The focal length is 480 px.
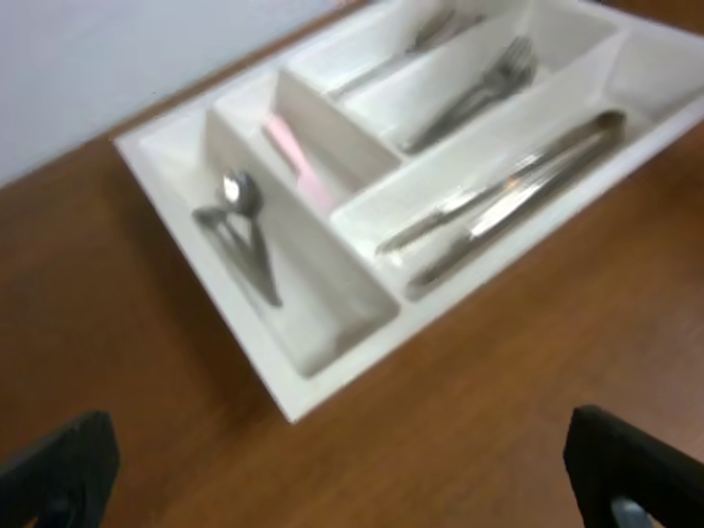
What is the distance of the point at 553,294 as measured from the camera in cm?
33.2

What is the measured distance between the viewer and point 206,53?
567 mm

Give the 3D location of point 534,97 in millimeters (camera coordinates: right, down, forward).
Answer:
(151, -138, 396)

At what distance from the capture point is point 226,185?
0.432 metres

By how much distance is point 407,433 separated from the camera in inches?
11.52

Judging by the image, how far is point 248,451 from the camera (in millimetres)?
301

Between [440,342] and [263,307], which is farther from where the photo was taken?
[263,307]

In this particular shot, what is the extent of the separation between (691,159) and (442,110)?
0.695 feet

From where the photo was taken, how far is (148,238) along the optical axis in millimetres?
428

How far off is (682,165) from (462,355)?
0.800 ft

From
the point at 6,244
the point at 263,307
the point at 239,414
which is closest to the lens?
the point at 239,414

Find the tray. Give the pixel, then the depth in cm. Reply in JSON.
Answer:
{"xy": [313, 395], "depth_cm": 26.2}

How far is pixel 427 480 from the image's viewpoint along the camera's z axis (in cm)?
27.5

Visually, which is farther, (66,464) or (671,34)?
(671,34)

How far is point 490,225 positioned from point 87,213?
0.380 metres

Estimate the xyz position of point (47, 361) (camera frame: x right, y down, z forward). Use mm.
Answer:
(-238, 76, 366)

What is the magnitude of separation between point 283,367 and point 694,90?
40.0cm

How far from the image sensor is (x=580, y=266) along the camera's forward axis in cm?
34.1
